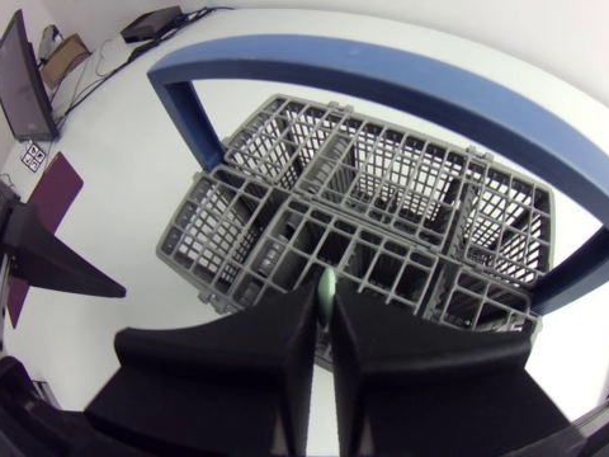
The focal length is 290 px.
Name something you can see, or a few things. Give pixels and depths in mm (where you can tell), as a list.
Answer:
- pale green handle [330,295]
- blue carry handle [415,66]: 56 mm

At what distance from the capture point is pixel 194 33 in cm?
57.0

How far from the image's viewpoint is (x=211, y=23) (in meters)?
0.578

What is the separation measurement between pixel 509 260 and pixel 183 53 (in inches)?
7.17

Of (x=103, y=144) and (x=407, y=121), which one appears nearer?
(x=407, y=121)

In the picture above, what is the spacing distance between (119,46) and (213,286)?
1078 millimetres

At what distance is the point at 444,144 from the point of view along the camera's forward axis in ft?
0.521

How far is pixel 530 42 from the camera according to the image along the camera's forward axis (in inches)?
12.16

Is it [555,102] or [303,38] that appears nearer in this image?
[303,38]

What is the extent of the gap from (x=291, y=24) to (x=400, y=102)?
1.888ft

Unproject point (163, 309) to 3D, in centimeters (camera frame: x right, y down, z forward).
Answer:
(-15.5, 8.9, 28.1)

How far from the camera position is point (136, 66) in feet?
1.876

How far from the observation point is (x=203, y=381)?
1.55 inches

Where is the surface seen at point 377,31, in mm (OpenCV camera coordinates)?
(127, -358, 423)

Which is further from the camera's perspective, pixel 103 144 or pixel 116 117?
pixel 116 117

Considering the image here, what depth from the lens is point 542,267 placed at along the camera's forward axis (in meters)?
0.118

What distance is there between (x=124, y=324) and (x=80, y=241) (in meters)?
0.178

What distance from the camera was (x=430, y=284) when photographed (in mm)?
133
